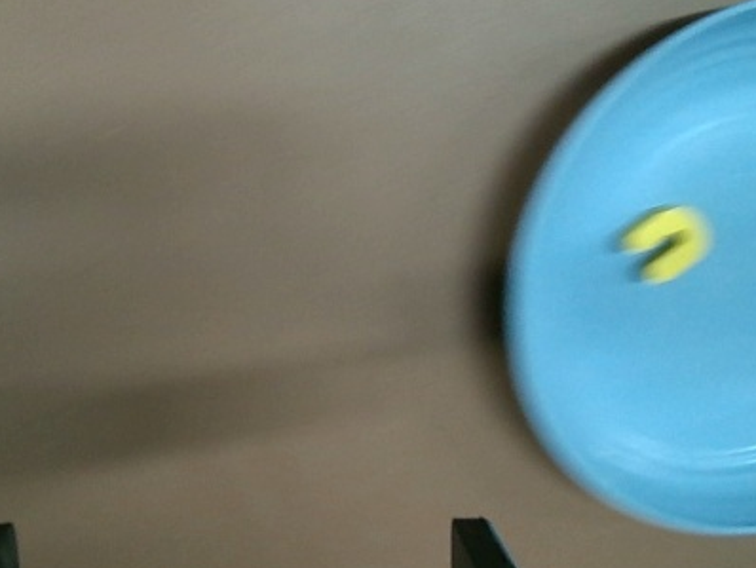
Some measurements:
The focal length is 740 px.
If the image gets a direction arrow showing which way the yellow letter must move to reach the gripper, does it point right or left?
left

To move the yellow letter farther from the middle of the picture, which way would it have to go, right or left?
right

